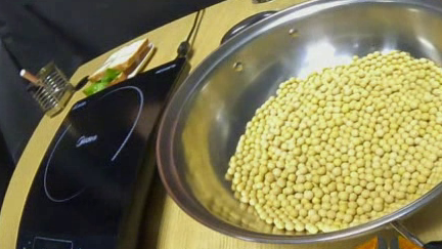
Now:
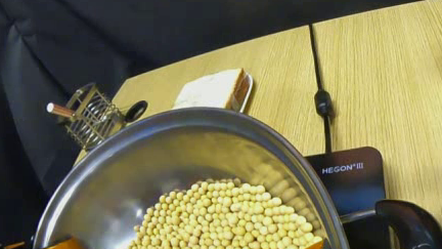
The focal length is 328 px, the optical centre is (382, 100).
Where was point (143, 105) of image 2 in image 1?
[86, 79]
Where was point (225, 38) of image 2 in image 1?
[146, 28]
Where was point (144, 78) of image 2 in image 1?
[89, 64]
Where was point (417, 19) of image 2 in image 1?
out of view
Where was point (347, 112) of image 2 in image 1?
[194, 54]
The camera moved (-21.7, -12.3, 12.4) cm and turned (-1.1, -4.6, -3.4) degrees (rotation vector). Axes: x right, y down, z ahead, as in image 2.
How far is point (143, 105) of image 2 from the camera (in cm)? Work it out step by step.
Same point in image 1: (86, 79)
Lens distortion: too large to triangulate
Estimated depth ≈ 44.3 cm
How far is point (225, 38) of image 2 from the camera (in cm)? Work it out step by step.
Same point in image 1: (146, 28)
Lens distortion: too large to triangulate
Estimated depth ≈ 58.3 cm
